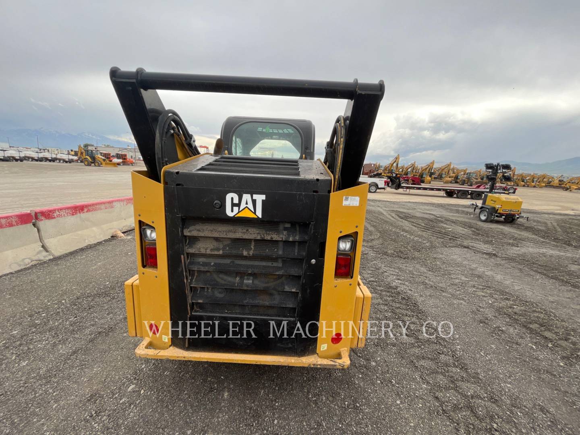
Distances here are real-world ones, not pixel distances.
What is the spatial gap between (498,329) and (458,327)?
487mm

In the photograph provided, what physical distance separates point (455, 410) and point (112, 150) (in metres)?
84.6

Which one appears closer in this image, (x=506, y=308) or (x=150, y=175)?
(x=150, y=175)

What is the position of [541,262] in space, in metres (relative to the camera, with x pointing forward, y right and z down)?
(6.02, 5.71, 1.03)

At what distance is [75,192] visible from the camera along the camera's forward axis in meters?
11.9

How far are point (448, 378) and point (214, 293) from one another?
2269 millimetres

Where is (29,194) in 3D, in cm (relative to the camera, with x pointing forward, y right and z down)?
(1094, -1074, -94)

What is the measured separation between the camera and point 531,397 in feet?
7.48

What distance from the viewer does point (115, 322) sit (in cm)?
301

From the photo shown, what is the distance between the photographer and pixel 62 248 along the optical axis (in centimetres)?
475

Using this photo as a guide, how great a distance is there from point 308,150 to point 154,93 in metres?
2.32

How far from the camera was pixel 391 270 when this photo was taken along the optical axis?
503 cm

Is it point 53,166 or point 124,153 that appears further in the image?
point 124,153

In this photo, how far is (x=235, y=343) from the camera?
2.04m

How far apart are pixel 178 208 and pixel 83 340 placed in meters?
2.02

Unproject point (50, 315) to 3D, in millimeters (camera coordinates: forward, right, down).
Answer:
(3004, -2718, 1116)

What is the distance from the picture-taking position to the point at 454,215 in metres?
12.2

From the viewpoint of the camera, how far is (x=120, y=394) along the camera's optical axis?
209 centimetres

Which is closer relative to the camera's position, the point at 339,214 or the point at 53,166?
the point at 339,214

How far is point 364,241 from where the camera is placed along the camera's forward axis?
701cm

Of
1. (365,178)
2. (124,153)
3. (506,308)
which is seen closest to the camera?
(506,308)

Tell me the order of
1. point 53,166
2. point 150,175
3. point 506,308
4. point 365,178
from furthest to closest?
point 53,166 → point 365,178 → point 506,308 → point 150,175

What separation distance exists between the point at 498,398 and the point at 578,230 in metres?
11.6
